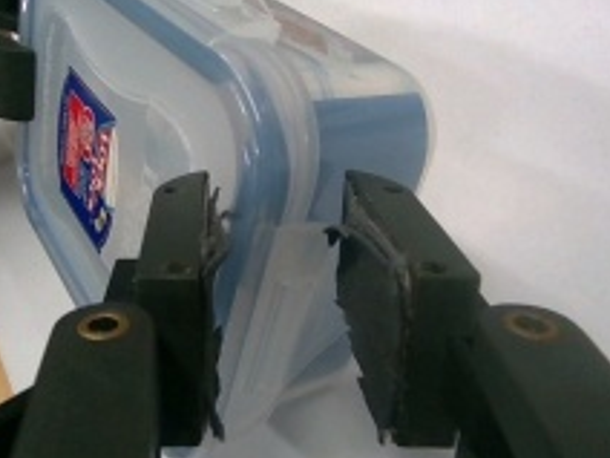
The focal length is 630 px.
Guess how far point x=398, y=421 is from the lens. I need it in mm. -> 78 mm
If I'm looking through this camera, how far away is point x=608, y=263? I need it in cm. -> 14.6 cm
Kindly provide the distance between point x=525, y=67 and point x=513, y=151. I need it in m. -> 0.027 m
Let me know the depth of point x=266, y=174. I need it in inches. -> 3.4 in
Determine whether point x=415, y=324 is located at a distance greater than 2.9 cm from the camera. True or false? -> true
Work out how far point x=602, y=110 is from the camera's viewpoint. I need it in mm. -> 163 mm
